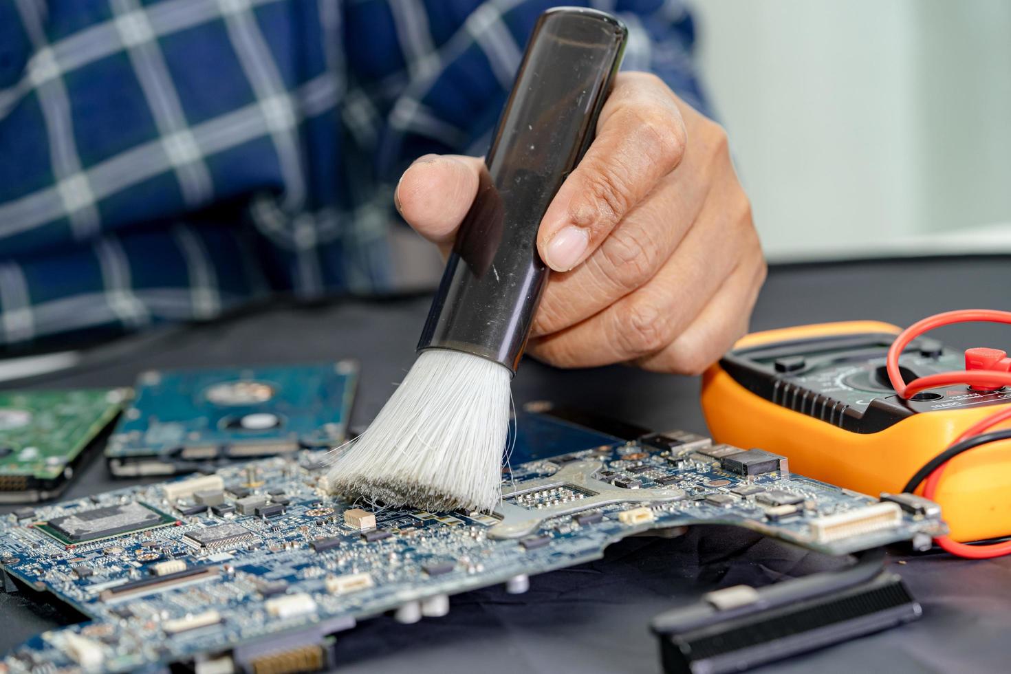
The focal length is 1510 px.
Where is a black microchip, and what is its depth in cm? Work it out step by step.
Pixel: (104, 521)
Edges: (49, 527), (159, 516)
Size in the image = sqrt((159 - 49)**2 + (527 - 516)**2) = 111 px
True size ~ 3.0 cm
Depth = focal length * true size / size in the image = 1510 * 3.0 / 111 = 40.8 cm
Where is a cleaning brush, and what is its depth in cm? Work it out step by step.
Pixel: (490, 286)
Edges: (406, 504), (591, 11)
Size in the image = sqrt((591 - 406)**2 + (504 - 11)**2) = 527 px
True size ~ 14.9 cm
Depth = focal length * true size / size in the image = 1510 * 14.9 / 527 = 42.7 cm
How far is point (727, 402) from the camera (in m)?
0.46
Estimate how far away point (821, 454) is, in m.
0.42
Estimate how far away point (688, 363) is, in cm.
49.3
